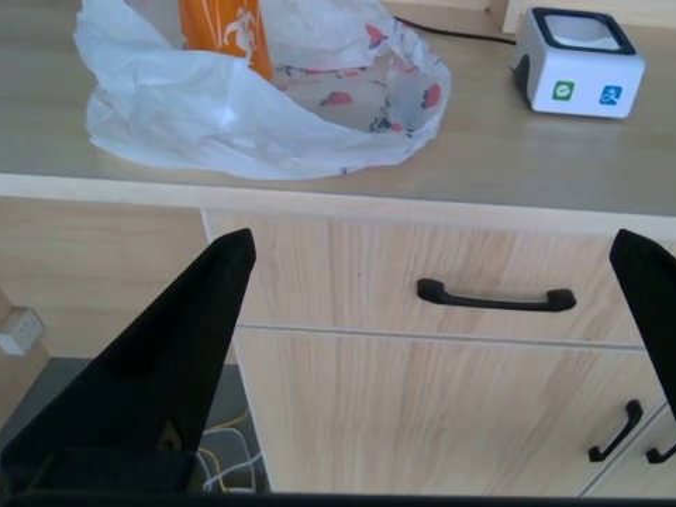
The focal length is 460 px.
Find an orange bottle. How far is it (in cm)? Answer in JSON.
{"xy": [223, 26], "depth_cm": 34.4}
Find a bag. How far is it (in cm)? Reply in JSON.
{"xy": [185, 111], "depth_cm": 24.9}
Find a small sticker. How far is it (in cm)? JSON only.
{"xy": [564, 89], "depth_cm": 42.6}
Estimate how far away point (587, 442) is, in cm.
56.1
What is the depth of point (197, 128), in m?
0.26
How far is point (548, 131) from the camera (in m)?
0.42
